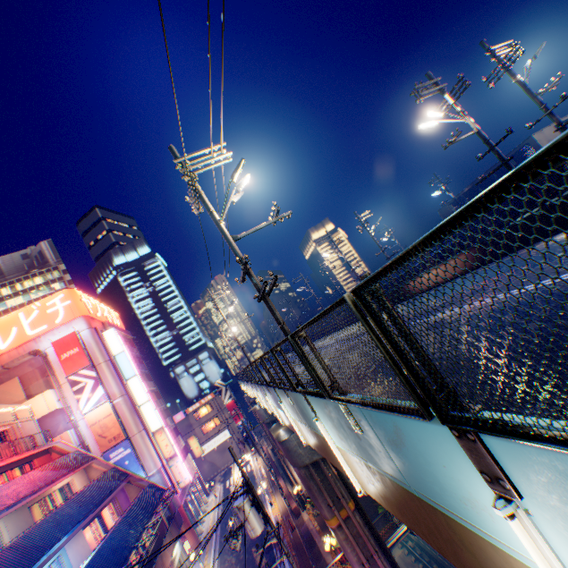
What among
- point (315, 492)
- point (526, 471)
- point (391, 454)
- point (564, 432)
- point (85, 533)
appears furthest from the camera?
point (85, 533)

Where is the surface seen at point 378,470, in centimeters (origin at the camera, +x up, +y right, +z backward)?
(-308, 156, -470)

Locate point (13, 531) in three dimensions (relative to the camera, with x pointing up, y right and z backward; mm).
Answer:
(-15139, -16488, -17495)

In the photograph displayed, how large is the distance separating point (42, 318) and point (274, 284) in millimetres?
38546

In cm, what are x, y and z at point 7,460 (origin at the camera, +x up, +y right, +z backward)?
(-1289, -2020, -2096)

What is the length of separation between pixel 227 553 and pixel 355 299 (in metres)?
35.1

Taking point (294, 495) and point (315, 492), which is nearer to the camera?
point (315, 492)

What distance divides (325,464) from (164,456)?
28.3 m

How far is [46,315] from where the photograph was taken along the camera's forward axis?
111 ft

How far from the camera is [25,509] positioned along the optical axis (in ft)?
62.4

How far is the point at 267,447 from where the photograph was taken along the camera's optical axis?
4714 centimetres

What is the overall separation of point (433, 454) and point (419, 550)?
30.9 metres

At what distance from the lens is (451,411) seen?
2003mm

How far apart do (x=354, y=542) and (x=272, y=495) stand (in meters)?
22.0

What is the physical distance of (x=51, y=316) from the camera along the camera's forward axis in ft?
111

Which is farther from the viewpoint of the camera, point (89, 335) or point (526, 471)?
point (89, 335)

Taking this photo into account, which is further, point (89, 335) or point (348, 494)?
point (89, 335)

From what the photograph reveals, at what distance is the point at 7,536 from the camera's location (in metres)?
17.0

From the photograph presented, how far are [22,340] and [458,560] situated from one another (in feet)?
141

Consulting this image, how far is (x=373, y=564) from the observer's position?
518 inches

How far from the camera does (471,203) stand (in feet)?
3.69

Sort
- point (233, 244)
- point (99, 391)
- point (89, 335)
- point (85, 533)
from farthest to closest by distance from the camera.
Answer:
point (89, 335)
point (99, 391)
point (85, 533)
point (233, 244)

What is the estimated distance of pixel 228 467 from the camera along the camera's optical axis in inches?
2048
